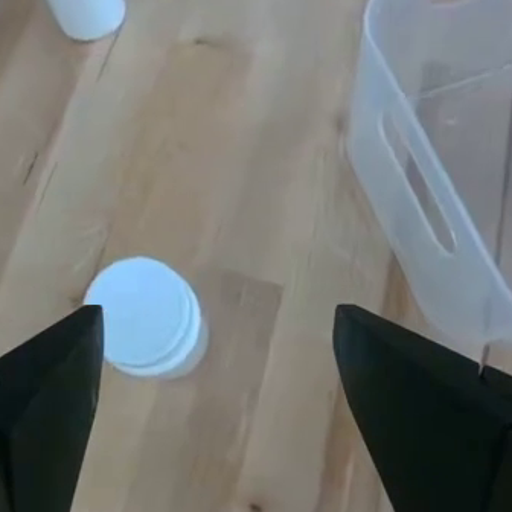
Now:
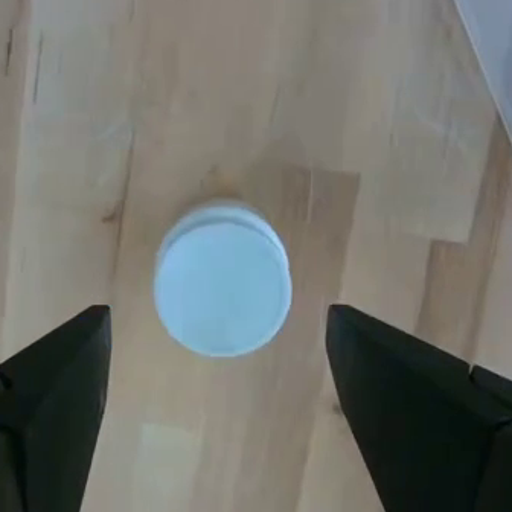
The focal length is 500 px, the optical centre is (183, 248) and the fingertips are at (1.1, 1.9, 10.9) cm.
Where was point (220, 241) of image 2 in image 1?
[148, 274]
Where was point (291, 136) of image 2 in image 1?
[230, 253]
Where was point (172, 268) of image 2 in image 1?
[112, 295]
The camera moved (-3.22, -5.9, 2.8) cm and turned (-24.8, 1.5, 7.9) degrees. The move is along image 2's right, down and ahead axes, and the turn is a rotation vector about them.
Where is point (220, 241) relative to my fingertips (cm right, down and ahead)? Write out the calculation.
Match in image 1: (148, 274)
Lens distortion: small
With the camera's turn undone = (148, 274) rotated by (24.8, -1.5, -7.9) degrees = (120, 54)
Shift in y = 54 - 241 = -187 px
Pixels from centre = 54 - 248 = -194 px
Depth = (focal length * move down - pixels from centre * move ahead) / shift = (500 * (-5.9) - (-194) * 2.8) / (-187) = (-2950 - (-543.2)) / (-187) = -2406.8 / (-187) = 12.9 cm
Right of the camera = (x - centre x) * depth / focal length = (220 - 183) * 12.9 / 500 = 1.0 cm
Down from the camera = (y - centre y) * depth / focal length = (241 - 248) * 12.9 / 500 = -0.2 cm
Offset = (right, down, depth) - fingertips = (1.0, -0.2, 12.9) - (1.1, 1.9, 10.9) = (-0.1, -2.1, 2.0) cm
Between the fingers? no
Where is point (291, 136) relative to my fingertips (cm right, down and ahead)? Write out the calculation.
Match in image 1: (230, 253)
Lens distortion: small
With the camera's turn undone = (230, 253) rotated by (24.8, -1.5, -7.9) degrees = (205, 17)
Shift in y = 17 - 136 = -119 px
Pixels from centre = 17 - 248 = -231 px
Depth = (focal length * move down - pixels from centre * move ahead) / shift = (500 * (-5.9) - (-231) * 2.8) / (-119) = (-2950 - (-646.8)) / (-119) = -2303.2 / (-119) = 19.4 cm
Right of the camera = (x - centre x) * depth / focal length = (291 - 183) * 19.4 / 500 = 4.2 cm
Down from the camera = (y - centre y) * depth / focal length = (136 - 248) * 19.4 / 500 = -4.3 cm
Offset = (right, down, depth) - fingertips = (4.2, -4.3, 19.4) - (1.1, 1.9, 10.9) = (3.1, -6.2, 8.5) cm
Between the fingers? no
